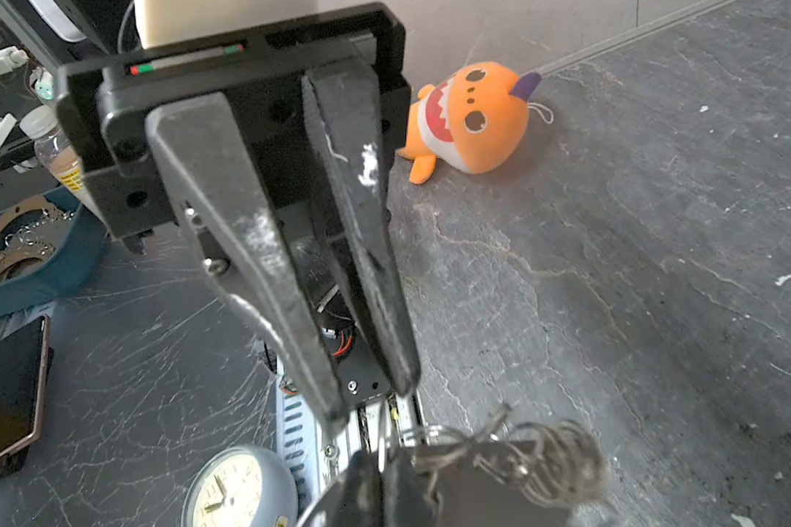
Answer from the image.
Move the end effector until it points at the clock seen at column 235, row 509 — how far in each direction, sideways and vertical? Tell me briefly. 11.1 cm to the left and 28.4 cm down should do it.
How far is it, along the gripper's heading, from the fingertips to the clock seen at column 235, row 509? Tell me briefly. 17.4 cm or so.
